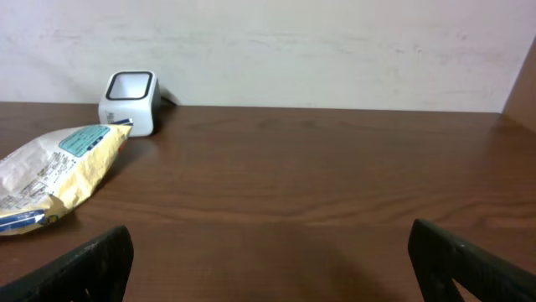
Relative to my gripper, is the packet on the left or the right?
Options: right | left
left

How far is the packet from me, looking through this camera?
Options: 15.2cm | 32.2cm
32.2cm

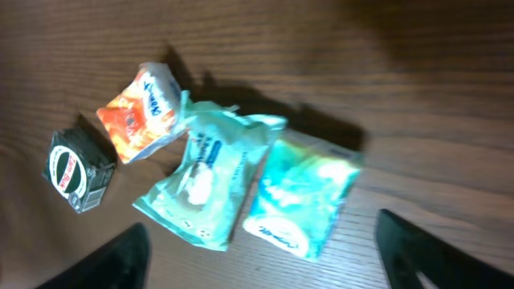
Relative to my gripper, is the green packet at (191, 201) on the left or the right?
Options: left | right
left

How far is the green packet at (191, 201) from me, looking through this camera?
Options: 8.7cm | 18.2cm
18.2cm

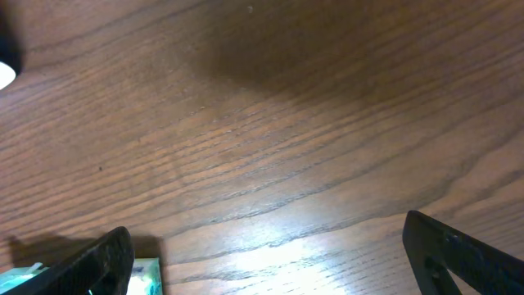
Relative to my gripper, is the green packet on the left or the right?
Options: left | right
left

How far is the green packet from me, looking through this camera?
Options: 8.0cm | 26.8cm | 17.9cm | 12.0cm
17.9cm

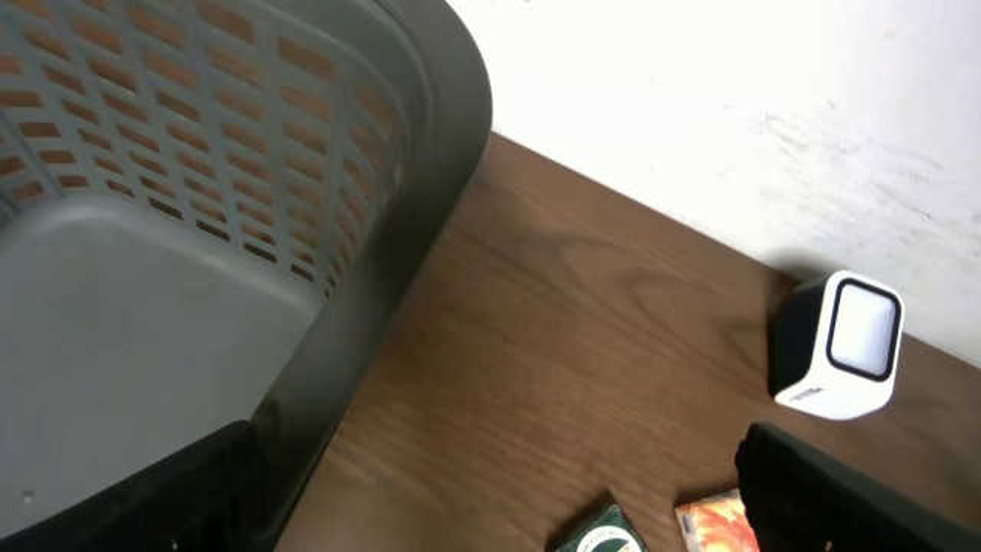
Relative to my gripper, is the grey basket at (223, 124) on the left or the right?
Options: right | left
left

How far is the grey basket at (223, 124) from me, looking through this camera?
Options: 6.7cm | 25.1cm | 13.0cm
25.1cm

